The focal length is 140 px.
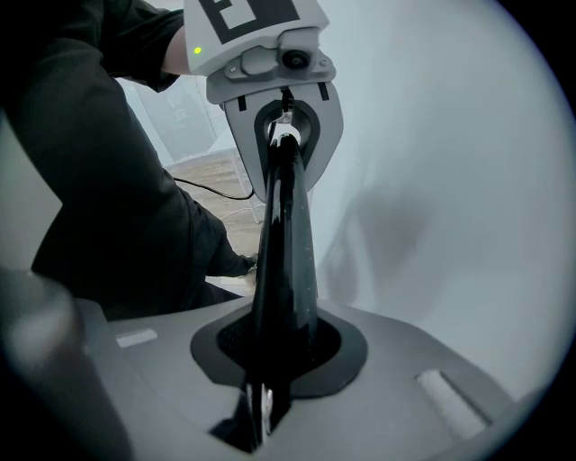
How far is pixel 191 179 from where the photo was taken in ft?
6.265

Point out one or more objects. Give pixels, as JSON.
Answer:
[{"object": "white wall", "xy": [450, 179]}]

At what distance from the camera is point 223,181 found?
1752 millimetres

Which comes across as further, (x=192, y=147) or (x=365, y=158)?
(x=192, y=147)

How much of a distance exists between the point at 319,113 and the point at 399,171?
0.171 meters

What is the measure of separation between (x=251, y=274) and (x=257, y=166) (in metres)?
1.084

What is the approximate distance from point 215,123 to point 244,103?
261.4 cm

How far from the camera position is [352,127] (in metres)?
0.295

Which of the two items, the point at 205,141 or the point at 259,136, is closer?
the point at 259,136

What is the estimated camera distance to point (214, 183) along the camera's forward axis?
5.775 feet

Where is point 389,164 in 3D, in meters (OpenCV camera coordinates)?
(0.188, -0.109, 0.192)

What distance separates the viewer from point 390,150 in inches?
7.21

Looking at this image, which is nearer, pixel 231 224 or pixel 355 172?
pixel 355 172

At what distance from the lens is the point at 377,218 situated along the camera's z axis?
0.800 ft

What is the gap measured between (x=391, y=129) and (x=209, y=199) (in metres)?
1.827

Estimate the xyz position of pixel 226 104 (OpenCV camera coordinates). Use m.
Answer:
(-0.052, -0.111, 0.094)

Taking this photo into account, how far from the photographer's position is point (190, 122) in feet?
5.665

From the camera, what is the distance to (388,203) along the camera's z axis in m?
0.207
